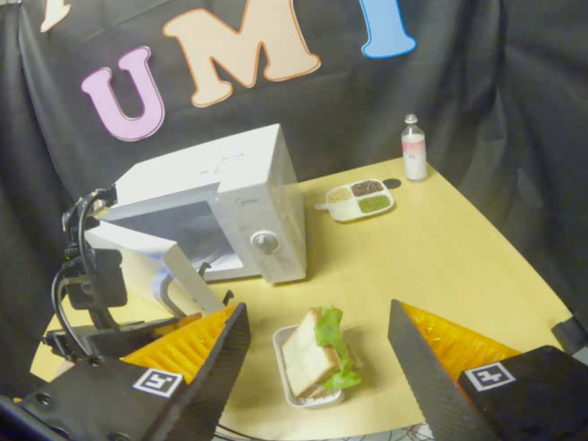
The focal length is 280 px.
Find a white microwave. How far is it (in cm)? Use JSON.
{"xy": [210, 197], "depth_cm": 44.2}
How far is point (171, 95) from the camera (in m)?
0.70
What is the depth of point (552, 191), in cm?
68.9
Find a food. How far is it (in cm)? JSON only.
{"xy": [321, 372], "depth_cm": 26.4}
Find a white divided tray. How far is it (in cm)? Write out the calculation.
Location: (340, 197)
Edges: (321, 209), (389, 192)
Span in the image = sqrt((389 - 321)**2 + (209 - 192)**2) = 70 px
Physical span ~ 17.9 cm
Depth = focal length * physical span / span in the image = 280 * 17.9 / 70 = 71.6 cm
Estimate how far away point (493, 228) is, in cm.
50.8
